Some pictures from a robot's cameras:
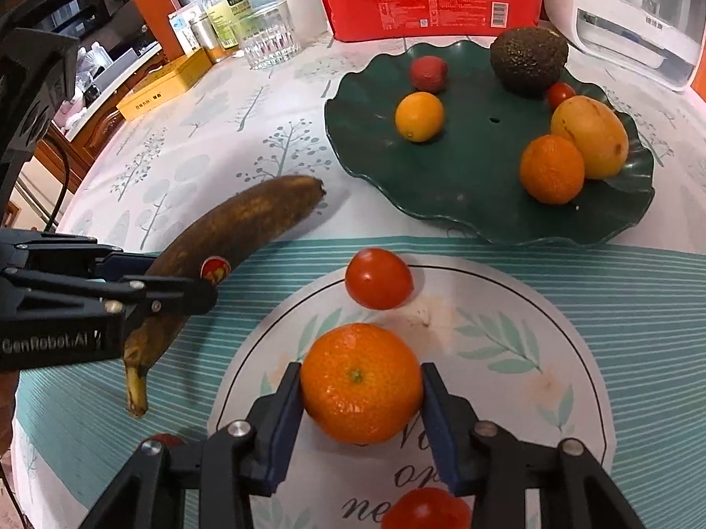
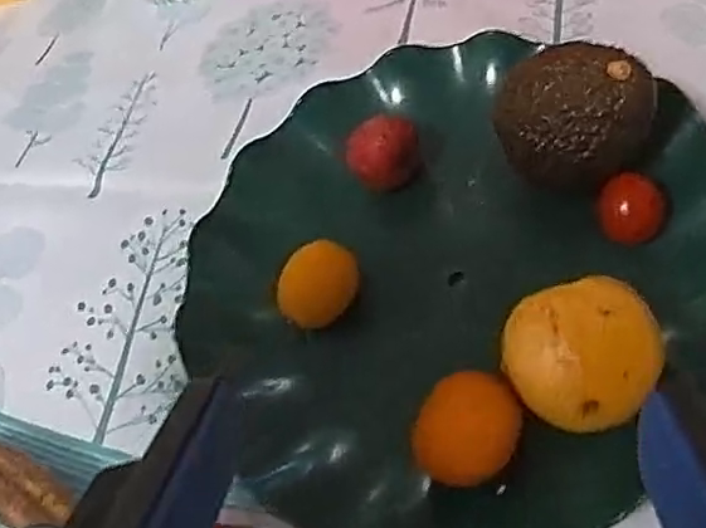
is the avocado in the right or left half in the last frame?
right
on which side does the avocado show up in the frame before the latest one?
right
